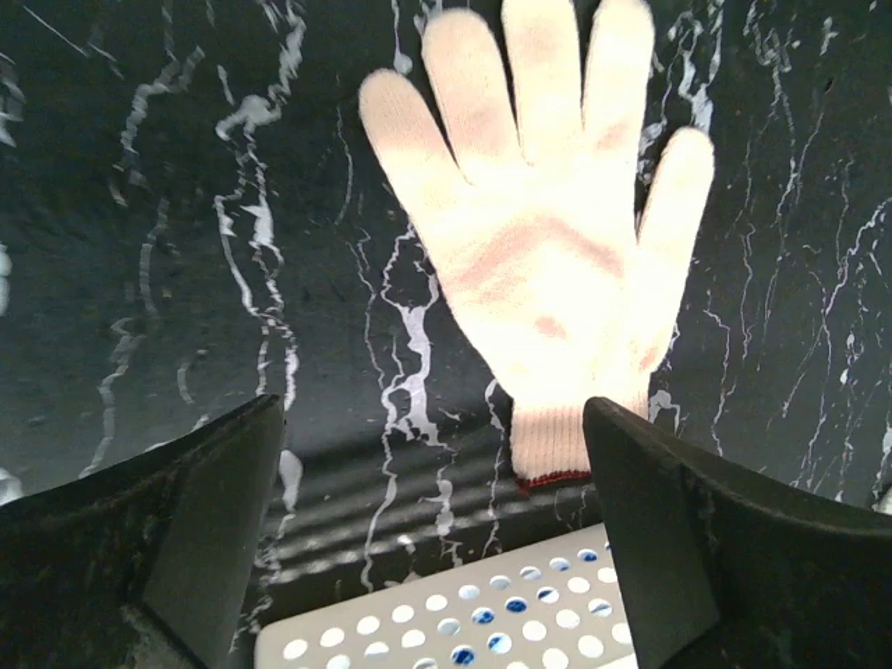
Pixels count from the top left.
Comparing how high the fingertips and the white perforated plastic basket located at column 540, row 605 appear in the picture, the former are higher.
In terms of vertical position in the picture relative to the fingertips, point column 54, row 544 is further down.
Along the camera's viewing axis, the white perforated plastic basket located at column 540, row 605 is 22.2 cm out.
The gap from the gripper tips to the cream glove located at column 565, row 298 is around 10.2 cm.
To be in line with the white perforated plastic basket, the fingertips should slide 4.4 cm to the right.
